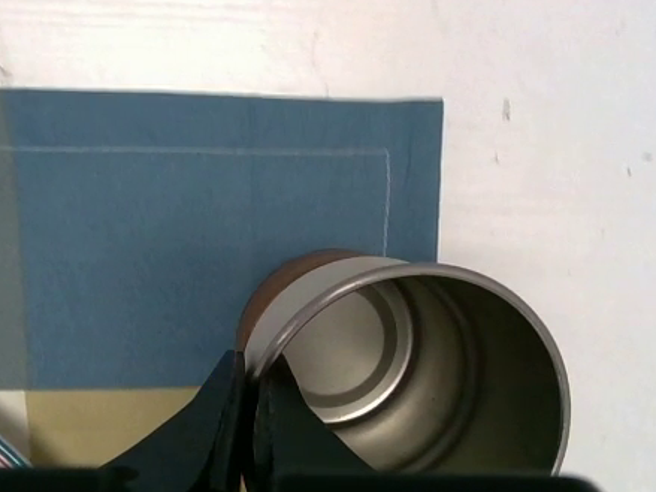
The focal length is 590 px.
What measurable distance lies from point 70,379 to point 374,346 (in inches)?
4.52

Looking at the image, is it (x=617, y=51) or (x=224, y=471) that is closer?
(x=224, y=471)

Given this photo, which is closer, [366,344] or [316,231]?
[366,344]

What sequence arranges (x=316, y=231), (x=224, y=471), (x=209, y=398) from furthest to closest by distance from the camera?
1. (x=316, y=231)
2. (x=209, y=398)
3. (x=224, y=471)

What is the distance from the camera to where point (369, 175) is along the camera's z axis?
23.4 cm

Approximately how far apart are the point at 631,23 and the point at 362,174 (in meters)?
0.128

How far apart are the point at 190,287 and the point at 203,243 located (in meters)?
0.018

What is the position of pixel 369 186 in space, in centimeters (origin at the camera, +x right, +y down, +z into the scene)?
(1.6, -2.3, 23.4)

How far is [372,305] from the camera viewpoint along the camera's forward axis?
0.201 metres

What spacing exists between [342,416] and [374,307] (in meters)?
0.038

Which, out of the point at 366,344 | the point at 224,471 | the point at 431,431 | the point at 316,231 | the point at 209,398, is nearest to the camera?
the point at 224,471

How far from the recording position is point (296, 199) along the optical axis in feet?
0.750

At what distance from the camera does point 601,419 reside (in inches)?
9.82

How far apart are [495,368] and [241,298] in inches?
3.90

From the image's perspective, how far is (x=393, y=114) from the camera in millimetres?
236

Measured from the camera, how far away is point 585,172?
0.250 metres

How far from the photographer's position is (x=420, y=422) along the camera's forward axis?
0.182m

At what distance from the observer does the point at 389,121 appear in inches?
9.27

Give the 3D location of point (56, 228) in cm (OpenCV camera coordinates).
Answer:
(-10.2, -0.7, 21.2)

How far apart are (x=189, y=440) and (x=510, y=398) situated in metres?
0.109

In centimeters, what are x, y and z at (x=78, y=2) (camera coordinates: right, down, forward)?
(-9.3, -9.0, 21.7)

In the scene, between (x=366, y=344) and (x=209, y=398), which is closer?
(x=209, y=398)

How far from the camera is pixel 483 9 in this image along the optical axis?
9.62 inches
